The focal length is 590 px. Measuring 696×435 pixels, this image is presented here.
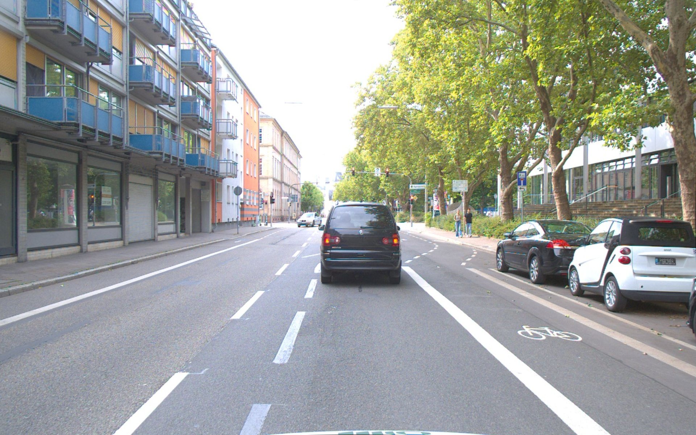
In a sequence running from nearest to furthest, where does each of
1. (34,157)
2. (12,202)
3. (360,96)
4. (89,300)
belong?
1. (89,300)
2. (12,202)
3. (34,157)
4. (360,96)

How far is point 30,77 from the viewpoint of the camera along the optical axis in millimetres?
17067

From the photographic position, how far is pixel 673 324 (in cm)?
850

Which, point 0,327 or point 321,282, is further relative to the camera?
point 321,282

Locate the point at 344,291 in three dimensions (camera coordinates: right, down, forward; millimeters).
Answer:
(-171, 1429, 11264)

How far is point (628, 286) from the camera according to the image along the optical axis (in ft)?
31.2

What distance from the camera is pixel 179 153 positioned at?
2721 cm

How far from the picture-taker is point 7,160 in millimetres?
15942

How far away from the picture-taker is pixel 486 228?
109 ft

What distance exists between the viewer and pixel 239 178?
2002 inches

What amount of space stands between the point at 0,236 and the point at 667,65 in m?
17.8

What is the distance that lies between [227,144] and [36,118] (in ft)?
99.6

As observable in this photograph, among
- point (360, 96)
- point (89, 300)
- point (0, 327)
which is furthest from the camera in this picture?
point (360, 96)

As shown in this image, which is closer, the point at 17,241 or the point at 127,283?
the point at 127,283

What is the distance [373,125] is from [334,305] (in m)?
45.0

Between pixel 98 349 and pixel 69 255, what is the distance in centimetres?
1431

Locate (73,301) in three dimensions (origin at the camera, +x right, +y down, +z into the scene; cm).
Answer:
(-509, 151, 1063)

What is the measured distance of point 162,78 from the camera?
85.6ft

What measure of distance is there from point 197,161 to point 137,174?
682cm

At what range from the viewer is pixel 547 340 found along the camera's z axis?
23.6ft

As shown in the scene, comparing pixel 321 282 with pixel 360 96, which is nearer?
pixel 321 282

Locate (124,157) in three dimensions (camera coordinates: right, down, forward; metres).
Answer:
(-9.46, -2.22, 24.19)

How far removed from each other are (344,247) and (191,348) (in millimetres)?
5661
